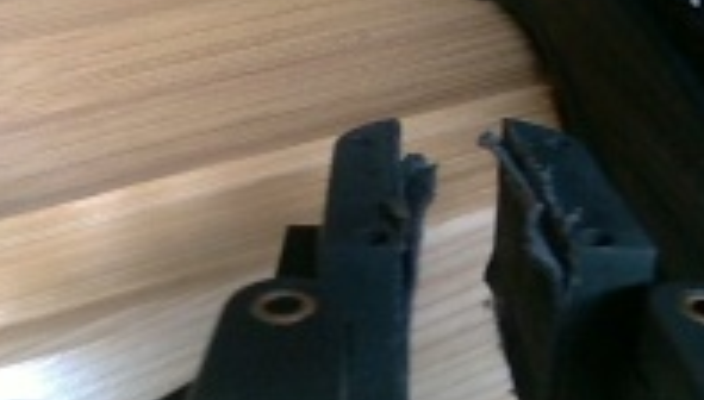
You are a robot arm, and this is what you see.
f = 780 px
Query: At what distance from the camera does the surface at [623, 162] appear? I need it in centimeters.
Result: Roughly 13.6 cm.
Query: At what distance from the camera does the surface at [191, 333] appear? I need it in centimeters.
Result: Roughly 14.6 cm.
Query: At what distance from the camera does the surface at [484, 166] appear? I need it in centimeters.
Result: Roughly 15.6 cm.
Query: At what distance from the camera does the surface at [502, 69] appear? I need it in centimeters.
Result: Roughly 16.7 cm.
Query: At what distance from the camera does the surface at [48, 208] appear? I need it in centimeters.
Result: Roughly 14.5 cm.
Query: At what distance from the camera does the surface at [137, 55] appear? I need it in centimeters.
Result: Roughly 16.4 cm.
